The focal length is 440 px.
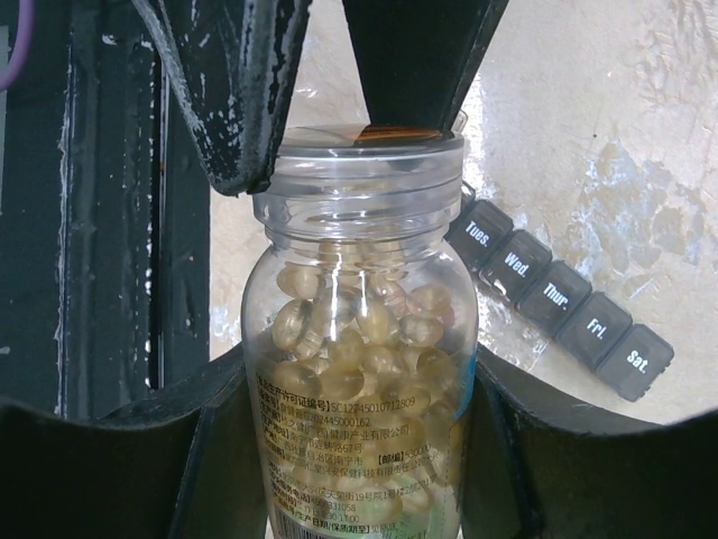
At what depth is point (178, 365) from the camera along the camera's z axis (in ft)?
0.978

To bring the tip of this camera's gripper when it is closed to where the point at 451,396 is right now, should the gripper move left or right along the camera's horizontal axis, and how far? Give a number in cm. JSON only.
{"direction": "right", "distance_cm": 1.8}

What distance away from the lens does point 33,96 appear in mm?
311

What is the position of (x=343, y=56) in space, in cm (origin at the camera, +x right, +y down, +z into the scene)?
(-1.6, -14.9, 29.8)

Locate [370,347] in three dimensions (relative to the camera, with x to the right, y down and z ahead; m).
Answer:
(0.000, 0.012, 0.076)

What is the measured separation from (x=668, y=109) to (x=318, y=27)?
0.770ft

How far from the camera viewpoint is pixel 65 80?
1.018 feet

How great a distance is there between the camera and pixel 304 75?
0.985 ft

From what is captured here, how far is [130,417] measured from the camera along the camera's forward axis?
0.068 meters

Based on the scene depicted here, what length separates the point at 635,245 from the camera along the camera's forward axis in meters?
0.272

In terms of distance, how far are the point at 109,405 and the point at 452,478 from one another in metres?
0.278

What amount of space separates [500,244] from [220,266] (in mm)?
182

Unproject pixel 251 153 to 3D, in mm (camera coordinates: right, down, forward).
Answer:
(-17, -18, 66)

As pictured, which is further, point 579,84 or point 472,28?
point 579,84

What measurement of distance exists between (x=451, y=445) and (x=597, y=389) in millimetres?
217

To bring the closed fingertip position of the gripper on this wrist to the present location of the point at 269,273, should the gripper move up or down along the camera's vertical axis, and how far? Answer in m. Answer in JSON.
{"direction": "up", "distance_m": 0.018}

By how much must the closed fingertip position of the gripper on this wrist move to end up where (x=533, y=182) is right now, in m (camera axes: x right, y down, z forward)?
(0.107, -0.078, 0.131)

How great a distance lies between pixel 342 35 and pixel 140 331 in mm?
244

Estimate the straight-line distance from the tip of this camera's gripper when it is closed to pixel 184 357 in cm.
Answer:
19.6

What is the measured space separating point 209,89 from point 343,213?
2.7cm

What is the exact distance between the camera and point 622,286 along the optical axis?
0.888 ft

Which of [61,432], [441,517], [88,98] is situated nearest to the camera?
[61,432]

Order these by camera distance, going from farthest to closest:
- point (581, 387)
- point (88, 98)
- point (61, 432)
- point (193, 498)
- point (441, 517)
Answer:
1. point (88, 98)
2. point (581, 387)
3. point (441, 517)
4. point (193, 498)
5. point (61, 432)

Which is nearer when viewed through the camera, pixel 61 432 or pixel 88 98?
pixel 61 432

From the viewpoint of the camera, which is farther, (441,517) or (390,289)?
(441,517)

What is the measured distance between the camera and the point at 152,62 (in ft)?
1.016

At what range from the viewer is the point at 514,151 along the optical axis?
28.3 centimetres
